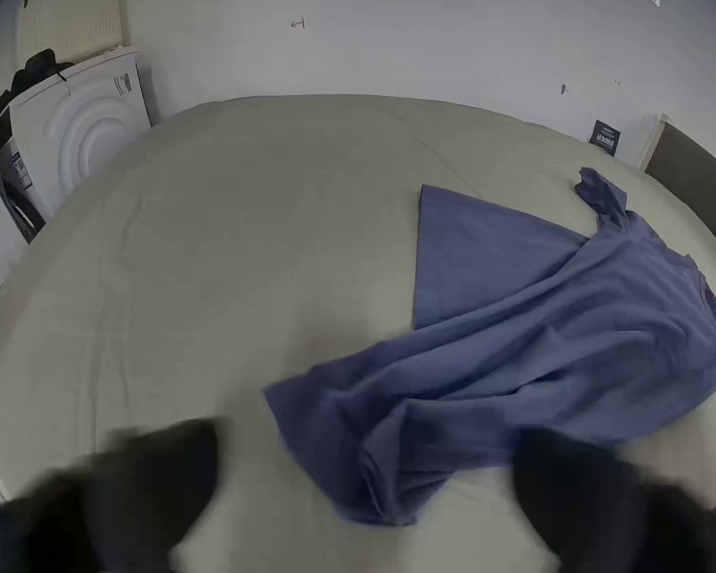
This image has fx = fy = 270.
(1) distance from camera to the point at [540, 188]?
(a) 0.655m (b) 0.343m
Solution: b
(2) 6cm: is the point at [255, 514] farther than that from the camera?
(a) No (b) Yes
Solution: b
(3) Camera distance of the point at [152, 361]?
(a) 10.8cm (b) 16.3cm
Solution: b
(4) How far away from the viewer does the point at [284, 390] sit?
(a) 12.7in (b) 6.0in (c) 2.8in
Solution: b
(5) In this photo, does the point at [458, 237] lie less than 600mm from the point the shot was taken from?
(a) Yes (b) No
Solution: a
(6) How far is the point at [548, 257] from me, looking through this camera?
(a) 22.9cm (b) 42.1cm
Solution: a
